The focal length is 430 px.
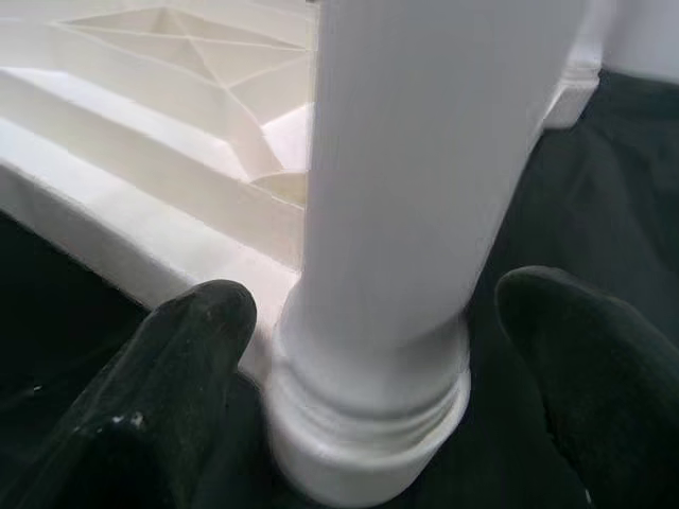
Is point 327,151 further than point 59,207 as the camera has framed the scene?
No

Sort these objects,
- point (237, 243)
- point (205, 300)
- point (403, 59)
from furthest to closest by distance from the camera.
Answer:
point (237, 243)
point (205, 300)
point (403, 59)

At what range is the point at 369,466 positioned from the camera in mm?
90

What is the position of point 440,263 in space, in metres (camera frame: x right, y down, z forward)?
(0.017, 0.002, 0.071)

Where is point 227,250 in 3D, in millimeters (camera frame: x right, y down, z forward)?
(-39, 1, 149)

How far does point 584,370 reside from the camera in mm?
69

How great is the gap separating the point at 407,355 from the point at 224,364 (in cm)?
3.5

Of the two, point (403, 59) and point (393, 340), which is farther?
point (393, 340)

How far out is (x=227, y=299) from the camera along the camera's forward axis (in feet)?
0.28

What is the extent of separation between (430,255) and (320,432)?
0.05 meters

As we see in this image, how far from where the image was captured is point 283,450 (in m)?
0.10

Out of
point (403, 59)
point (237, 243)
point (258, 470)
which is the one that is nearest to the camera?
point (403, 59)

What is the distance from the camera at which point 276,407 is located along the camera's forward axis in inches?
3.79

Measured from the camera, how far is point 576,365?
0.234ft

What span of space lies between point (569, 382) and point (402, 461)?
0.04 metres

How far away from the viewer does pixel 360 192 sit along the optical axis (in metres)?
0.07

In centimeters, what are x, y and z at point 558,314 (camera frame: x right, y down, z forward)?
(3.9, 1.2, 7.7)

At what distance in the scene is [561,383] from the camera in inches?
2.93

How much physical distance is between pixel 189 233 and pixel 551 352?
0.12 metres

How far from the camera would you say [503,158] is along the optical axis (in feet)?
0.21

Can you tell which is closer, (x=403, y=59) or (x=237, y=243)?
(x=403, y=59)

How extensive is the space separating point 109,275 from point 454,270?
0.411ft

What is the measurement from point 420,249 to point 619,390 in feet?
0.11
